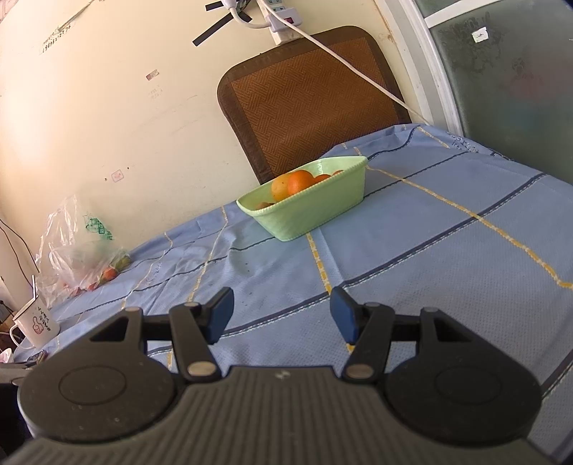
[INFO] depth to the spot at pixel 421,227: 23 cm
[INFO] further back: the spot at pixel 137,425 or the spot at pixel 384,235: the spot at pixel 384,235
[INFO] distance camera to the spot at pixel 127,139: 54 cm
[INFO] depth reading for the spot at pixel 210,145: 57 cm
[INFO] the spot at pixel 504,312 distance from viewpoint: 12 cm
